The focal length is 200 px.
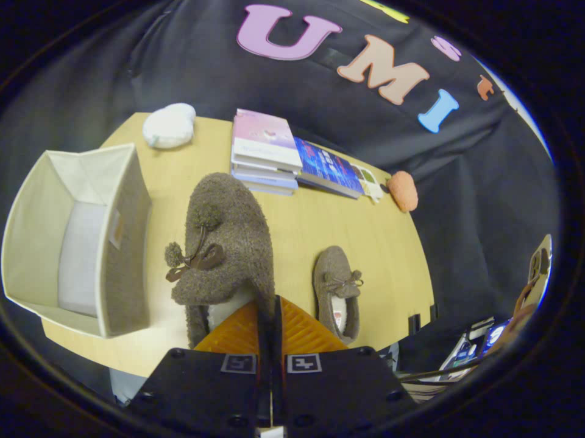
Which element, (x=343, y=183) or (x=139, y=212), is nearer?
(x=139, y=212)

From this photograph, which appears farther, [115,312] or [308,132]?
[308,132]

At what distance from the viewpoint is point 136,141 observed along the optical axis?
385 mm

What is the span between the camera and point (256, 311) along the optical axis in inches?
4.49

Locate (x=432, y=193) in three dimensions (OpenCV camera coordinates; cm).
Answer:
(85.4, -18.7, 98.9)

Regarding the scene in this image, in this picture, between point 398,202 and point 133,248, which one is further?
point 398,202

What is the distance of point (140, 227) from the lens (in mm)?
259

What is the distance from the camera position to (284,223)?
17.15 inches

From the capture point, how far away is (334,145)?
0.819 metres

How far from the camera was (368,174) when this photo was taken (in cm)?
73.2

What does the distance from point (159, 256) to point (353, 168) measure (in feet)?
2.250

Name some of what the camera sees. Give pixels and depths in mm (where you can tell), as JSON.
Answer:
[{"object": "table", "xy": [305, 225], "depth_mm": 456}, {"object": "fuzzy shoe", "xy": [223, 243]}, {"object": "open box", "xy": [80, 243]}]

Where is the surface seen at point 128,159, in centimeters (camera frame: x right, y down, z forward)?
(-19.9, -9.0, 17.5)

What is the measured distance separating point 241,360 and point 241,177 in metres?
0.405

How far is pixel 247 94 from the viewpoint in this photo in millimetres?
561

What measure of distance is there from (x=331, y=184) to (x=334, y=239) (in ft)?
0.561

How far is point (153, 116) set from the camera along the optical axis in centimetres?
33.3

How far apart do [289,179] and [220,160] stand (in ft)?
0.603
